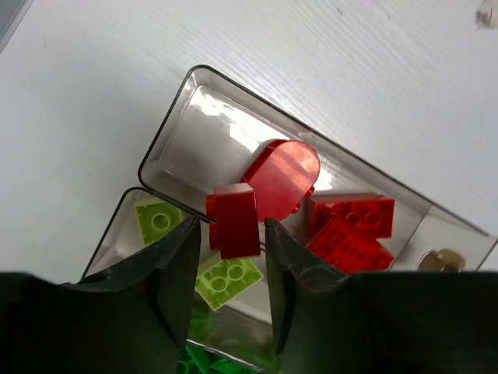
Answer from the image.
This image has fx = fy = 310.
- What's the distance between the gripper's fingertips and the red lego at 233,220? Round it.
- Around 0.01 m, I'd say.
